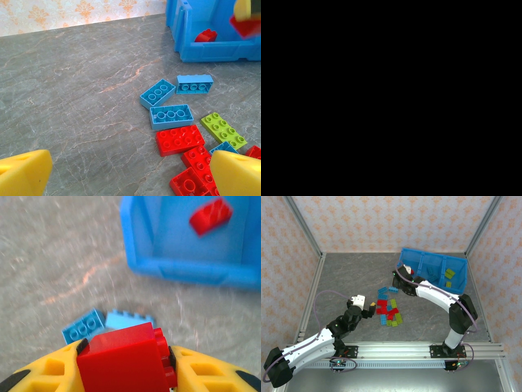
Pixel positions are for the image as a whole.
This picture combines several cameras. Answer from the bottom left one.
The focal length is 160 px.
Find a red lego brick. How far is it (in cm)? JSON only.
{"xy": [118, 369], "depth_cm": 7.0}
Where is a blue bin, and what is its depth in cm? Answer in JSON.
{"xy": [180, 272], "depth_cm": 18.7}
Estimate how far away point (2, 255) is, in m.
0.349
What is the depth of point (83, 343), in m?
0.086
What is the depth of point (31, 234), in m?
0.339
